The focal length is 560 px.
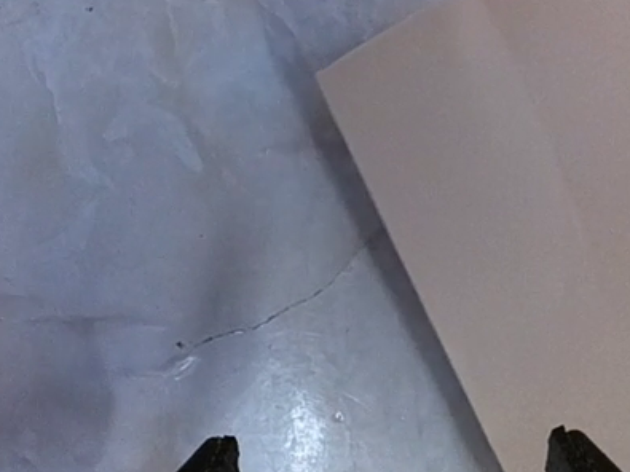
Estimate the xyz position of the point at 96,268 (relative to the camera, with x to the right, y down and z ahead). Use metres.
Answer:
(-0.053, 0.009, 0.131)

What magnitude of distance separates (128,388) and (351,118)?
90mm

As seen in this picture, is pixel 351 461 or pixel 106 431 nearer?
pixel 106 431

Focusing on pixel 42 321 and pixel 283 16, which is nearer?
pixel 42 321

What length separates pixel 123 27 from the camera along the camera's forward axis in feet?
0.449

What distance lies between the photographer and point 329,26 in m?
0.163

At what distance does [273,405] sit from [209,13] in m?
0.108

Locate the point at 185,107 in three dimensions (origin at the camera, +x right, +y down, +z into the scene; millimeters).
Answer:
(-34, -33, 143)

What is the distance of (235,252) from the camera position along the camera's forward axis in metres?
0.146

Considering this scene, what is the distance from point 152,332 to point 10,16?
3.47 inches

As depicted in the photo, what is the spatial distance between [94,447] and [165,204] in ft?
0.209

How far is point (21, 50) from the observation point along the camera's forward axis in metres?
0.125

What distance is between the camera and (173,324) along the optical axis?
138mm

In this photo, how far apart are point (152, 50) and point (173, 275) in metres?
0.059

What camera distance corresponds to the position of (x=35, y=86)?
0.127m

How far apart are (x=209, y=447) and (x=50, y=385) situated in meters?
0.056

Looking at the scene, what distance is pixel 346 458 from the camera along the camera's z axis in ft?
0.507

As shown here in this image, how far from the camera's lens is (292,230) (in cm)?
15.4

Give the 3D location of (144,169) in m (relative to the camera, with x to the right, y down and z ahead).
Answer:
(-0.043, -0.016, 0.138)

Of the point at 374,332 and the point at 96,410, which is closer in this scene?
the point at 96,410

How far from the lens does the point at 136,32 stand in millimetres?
138
